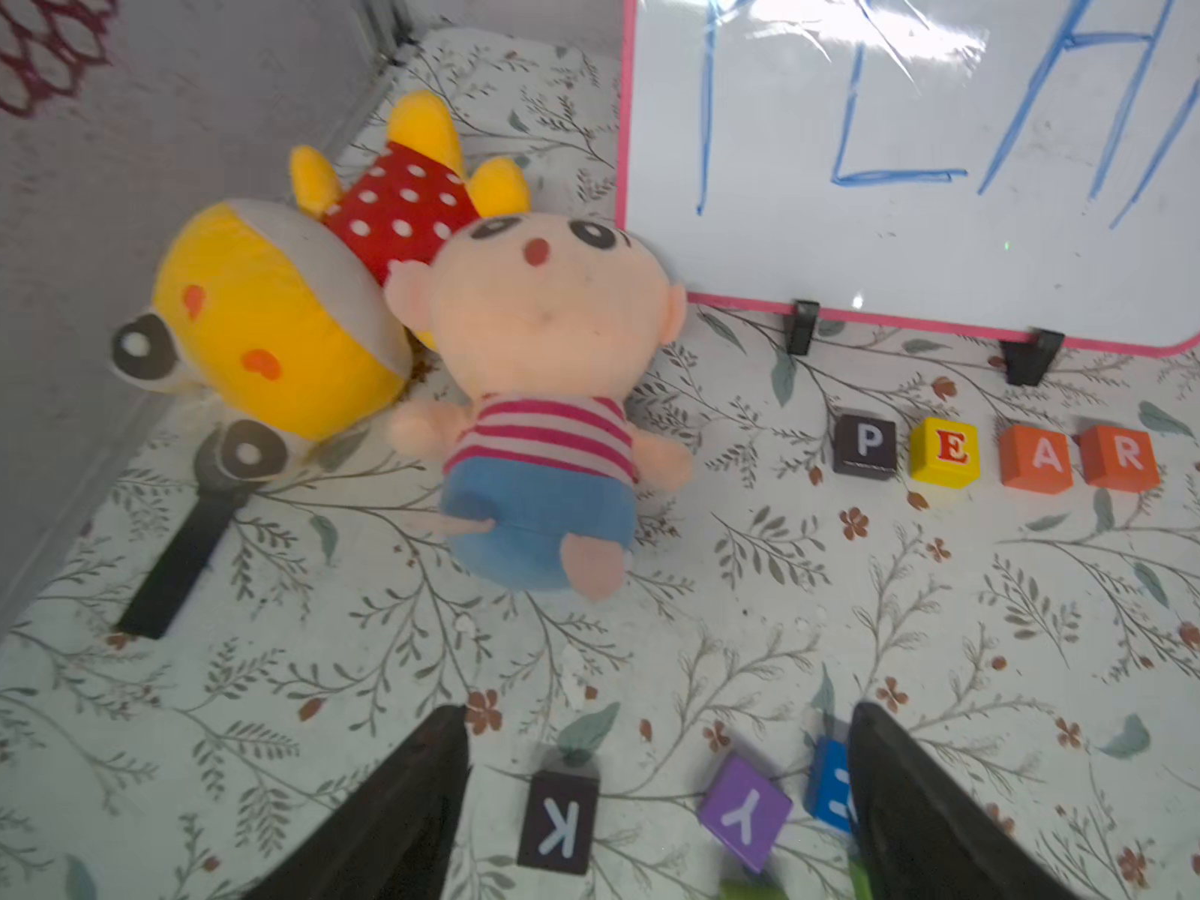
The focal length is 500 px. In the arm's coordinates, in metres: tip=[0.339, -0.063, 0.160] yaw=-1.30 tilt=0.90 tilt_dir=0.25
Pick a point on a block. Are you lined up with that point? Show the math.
Block: at (746, 808)
Spot straight below the gripper: (665, 708)
Error right in the picture: about 0.034 m
Error up in the picture: about -0.035 m
Picture right, in the arm's axes = (cos(yaw), sin(yaw)) = (cos(-1.30), sin(-1.30)) = (0.267, -0.964)
Picture up, in the arm's axes = (-sin(yaw), cos(yaw)) = (0.964, 0.267)
Move = error right * picture right + error up * picture up = 0.034 * (0.267, -0.964) + (-0.035) * (0.964, 0.267) = (-0.025, -0.042) m
Target = tip + move = (0.339, -0.063) + (-0.025, -0.042) = (0.314, -0.105) m
Distance to move = sqrt((-0.025)^2 + (-0.042)^2) = 0.049 m
Lined up (within 0.02 m)? 0.049 >= 0.02, so no
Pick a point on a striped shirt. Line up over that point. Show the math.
Striped shirt: at (562, 433)
Spot straight below the gripper: (665, 708)
Error right in the picture: about -0.043 m
Error up in the picture: about 0.098 m
Picture right, in the arm's axes = (cos(yaw), sin(yaw)) = (cos(-1.30), sin(-1.30)) = (0.267, -0.964)
Picture up, in the arm's axes = (-sin(yaw), cos(yaw)) = (0.964, 0.267)
Move = error right * picture right + error up * picture up = -0.043 * (0.267, -0.964) + 0.098 * (0.964, 0.267) = (0.083, 0.068) m
Target = tip + move = (0.339, -0.063) + (0.083, 0.068) = (0.422, 0.005) m
Distance to move = sqrt(0.083^2 + 0.068^2) = 0.107 m
Lined up already (within 0.02 m)? 0.107 >= 0.02, so no
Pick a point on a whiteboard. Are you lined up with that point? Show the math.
Whiteboard: at (991, 166)
Spot straight below the gripper: (665, 708)
Error right in the picture: about 0.169 m
Error up in the picture: about 0.236 m
Picture right, in the arm's axes = (cos(yaw), sin(yaw)) = (cos(-1.30), sin(-1.30)) = (0.267, -0.964)
Picture up, in the arm's axes = (-sin(yaw), cos(yaw)) = (0.964, 0.267)
Move = error right * picture right + error up * picture up = 0.169 * (0.267, -0.964) + 0.236 * (0.964, 0.267) = (0.273, -0.100) m
Target = tip + move = (0.339, -0.063) + (0.273, -0.100) = (0.612, -0.163) m
Distance to move = sqrt(0.273^2 + (-0.100)^2) = 0.291 m
Lined up (within 0.02 m)? 0.291 >= 0.02, so no
